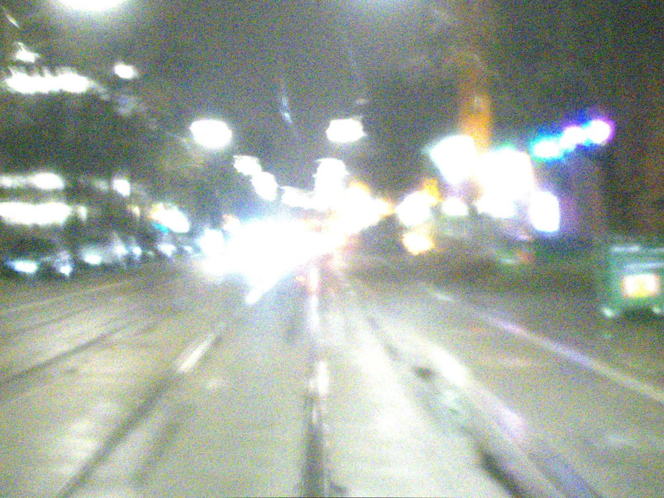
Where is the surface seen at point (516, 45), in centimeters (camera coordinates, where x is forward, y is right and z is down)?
(3906, 506, -555)

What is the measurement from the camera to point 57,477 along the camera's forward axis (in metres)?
9.04

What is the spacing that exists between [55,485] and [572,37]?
3827 centimetres

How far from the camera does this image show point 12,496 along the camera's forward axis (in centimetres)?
846

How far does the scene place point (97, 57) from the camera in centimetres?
4453

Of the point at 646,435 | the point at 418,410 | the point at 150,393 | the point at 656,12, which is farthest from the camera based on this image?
the point at 656,12

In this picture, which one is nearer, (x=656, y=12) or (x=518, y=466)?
(x=518, y=466)

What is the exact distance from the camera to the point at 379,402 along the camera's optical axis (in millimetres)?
13251

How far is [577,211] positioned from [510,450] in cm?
3621

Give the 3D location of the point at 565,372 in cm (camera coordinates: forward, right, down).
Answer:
(1669, 274, 144)

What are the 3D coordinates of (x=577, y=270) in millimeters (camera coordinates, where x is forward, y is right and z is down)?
(37087, 6394, 561)

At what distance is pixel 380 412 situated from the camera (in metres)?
12.2

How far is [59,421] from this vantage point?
11.9m

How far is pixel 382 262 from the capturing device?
6556 cm

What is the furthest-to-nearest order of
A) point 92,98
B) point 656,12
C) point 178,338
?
point 92,98
point 656,12
point 178,338

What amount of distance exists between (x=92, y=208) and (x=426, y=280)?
1721 centimetres

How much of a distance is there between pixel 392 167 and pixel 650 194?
19.0m

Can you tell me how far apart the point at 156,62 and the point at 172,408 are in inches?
1749

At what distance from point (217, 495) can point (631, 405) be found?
6.09 meters

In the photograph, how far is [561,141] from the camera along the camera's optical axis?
3787 cm

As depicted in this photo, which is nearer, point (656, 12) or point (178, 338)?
point (178, 338)

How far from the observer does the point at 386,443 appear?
10.6 metres

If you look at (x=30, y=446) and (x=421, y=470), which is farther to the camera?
(x=30, y=446)
